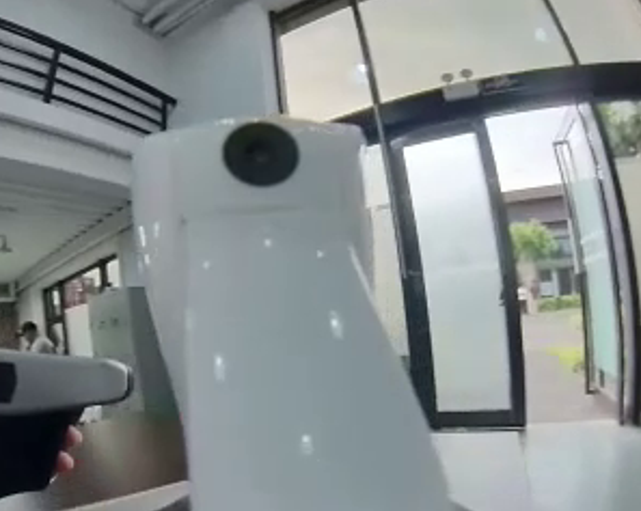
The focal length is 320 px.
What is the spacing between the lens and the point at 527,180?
2.375 meters

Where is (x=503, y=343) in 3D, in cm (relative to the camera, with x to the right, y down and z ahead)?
(133.8, 59.7, 212.7)

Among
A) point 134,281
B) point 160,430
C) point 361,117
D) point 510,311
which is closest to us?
point 160,430

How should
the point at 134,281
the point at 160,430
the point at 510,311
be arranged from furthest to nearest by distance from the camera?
the point at 134,281 → the point at 510,311 → the point at 160,430

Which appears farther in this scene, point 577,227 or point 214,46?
point 214,46

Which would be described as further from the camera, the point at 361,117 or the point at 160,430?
the point at 361,117

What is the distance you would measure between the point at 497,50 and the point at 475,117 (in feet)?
2.209

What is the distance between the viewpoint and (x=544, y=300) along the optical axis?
7.782 ft

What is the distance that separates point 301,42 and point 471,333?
3192mm

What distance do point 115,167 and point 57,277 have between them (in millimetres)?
3579

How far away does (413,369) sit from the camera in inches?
92.59

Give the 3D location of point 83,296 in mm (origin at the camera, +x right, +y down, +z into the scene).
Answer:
(-3672, 490, 4405)

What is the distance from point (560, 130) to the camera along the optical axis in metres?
2.380

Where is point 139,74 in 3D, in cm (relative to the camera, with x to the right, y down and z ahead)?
(-188.6, -200.1, 315.2)

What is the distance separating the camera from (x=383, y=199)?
8.709 feet

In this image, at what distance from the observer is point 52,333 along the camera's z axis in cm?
479.1

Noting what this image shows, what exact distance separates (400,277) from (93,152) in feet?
8.529

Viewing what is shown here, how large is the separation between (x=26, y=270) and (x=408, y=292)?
634.5 cm

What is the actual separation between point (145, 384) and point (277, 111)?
9.476 ft

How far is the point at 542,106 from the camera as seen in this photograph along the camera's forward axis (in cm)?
217.7

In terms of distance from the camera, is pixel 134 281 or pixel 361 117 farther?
pixel 134 281

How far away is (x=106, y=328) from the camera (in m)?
2.962

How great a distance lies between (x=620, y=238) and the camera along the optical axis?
179.8cm
